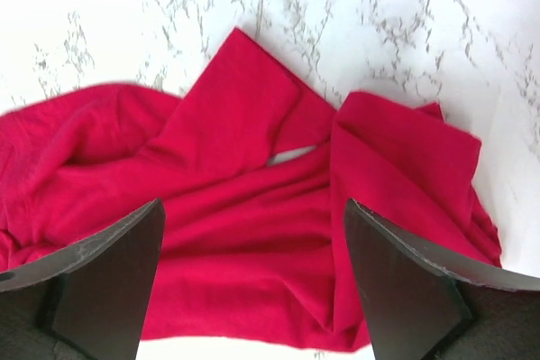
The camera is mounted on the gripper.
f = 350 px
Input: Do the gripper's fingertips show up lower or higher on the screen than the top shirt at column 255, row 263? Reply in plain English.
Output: The gripper's fingertips are higher in the picture.
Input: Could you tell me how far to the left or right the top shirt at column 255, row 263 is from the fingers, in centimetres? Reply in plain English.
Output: Approximately 0.1 centimeters right.
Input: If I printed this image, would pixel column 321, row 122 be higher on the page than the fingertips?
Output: Yes.
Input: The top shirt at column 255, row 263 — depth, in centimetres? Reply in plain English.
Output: 24.2 centimeters, roughly.
